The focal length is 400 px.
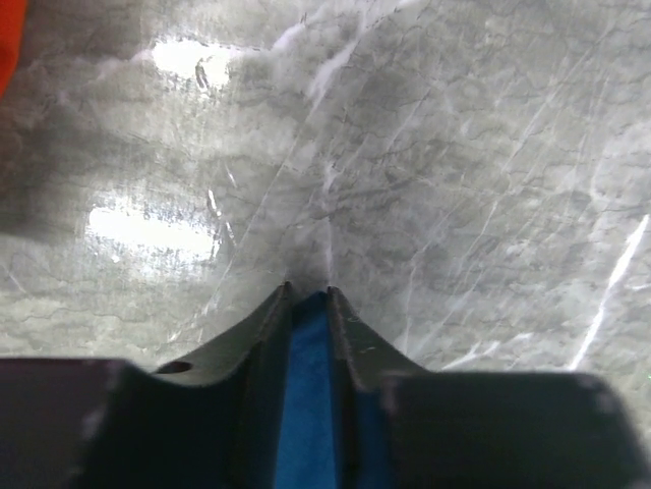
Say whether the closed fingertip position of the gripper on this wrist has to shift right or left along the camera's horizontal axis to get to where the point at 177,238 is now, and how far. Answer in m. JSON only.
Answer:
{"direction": "left", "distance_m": 0.045}

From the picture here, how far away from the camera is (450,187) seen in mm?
144

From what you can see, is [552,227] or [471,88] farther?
[552,227]

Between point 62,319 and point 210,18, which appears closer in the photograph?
point 210,18

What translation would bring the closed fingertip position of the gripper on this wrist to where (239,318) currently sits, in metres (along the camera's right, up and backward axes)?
(-0.027, -0.010, -0.005)

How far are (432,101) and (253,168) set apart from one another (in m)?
0.063

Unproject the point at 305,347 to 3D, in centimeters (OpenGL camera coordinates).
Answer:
(-0.7, -4.1, -16.1)

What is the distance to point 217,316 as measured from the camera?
0.501 ft

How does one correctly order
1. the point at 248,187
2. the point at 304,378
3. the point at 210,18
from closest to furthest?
1. the point at 210,18
2. the point at 248,187
3. the point at 304,378

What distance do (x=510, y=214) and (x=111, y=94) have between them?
143mm

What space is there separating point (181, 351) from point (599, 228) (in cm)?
17.4

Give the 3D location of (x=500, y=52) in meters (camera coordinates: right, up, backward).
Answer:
(0.057, 0.063, -0.128)

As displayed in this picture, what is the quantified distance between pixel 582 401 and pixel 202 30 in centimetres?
12.7

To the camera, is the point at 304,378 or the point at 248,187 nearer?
the point at 248,187

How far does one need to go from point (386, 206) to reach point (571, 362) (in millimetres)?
122

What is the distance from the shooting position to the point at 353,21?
0.120 metres

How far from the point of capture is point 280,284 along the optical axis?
15.1cm

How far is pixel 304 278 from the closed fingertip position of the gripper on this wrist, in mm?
6

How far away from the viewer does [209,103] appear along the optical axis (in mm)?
124

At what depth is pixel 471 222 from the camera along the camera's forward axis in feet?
0.493

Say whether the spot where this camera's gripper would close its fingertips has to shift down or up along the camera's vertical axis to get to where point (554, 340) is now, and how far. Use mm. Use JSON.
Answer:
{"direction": "down", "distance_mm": 24}

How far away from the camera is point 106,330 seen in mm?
150

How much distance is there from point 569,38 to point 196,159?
0.128 meters

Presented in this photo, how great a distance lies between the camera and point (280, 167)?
0.439ft

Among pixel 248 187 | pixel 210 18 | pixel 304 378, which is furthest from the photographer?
pixel 304 378

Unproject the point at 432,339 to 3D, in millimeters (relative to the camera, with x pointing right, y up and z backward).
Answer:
(46, -39, -169)

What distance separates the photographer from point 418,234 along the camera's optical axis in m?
0.149
